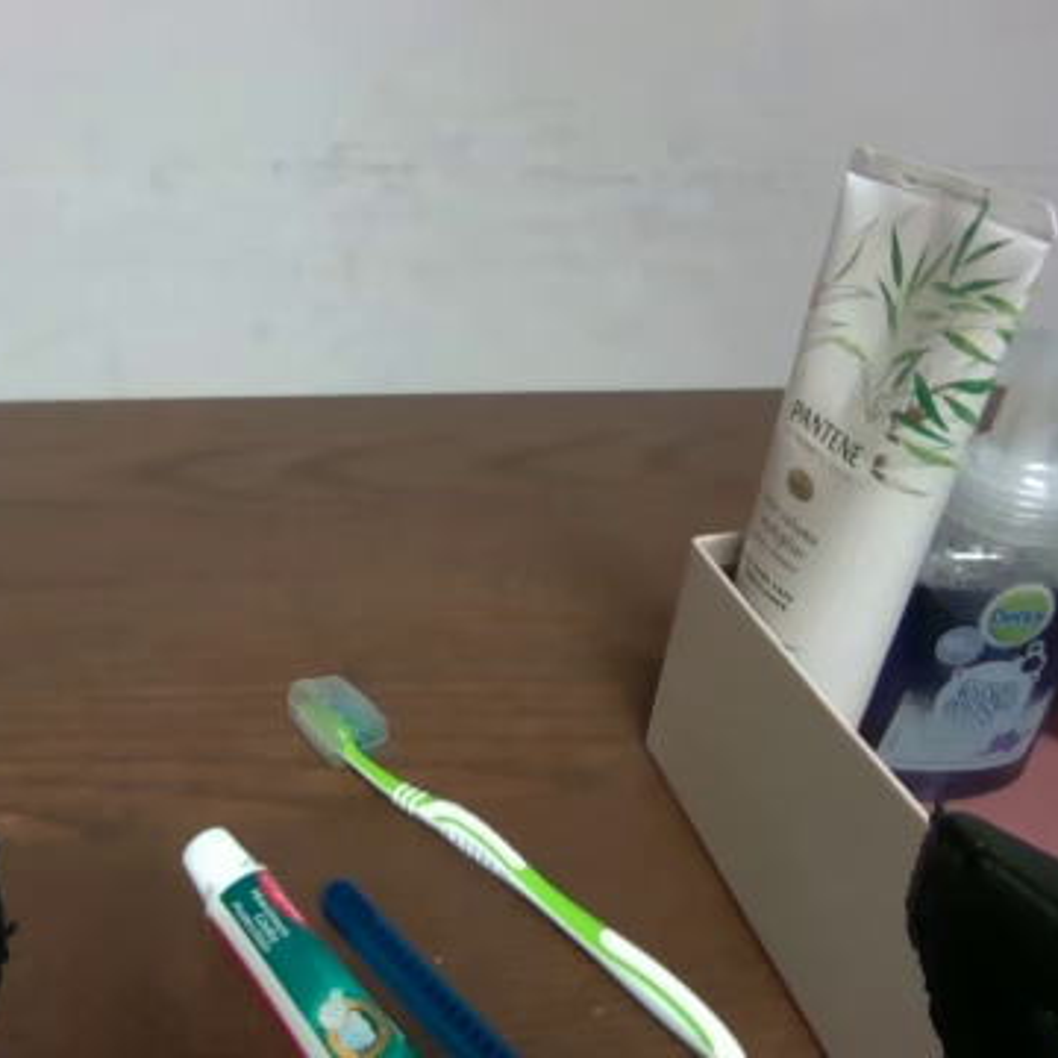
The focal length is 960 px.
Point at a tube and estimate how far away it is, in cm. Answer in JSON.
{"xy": [938, 248], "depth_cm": 22.8}
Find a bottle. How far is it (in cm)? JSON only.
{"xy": [1015, 577], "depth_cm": 29.2}
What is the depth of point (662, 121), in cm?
56.7
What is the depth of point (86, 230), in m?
0.545
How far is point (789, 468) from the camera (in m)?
0.272
